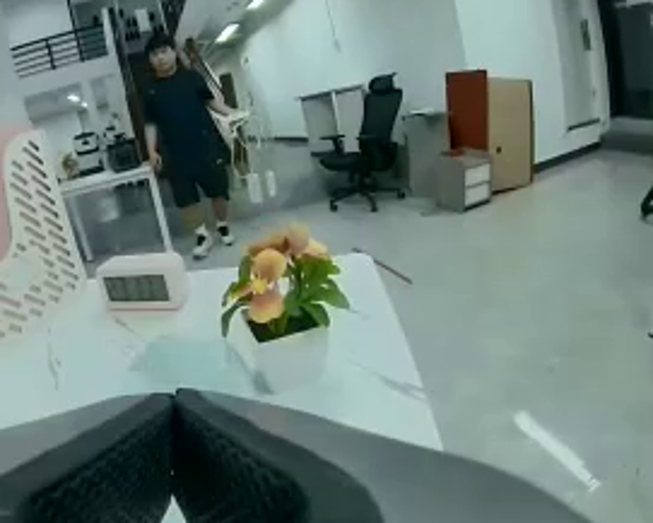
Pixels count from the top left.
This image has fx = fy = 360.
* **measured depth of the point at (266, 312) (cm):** 29.6
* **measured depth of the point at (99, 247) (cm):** 271.0
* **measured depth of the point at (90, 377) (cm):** 35.1
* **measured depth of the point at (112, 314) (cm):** 48.0
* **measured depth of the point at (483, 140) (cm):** 282.8
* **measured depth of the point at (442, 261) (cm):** 212.6
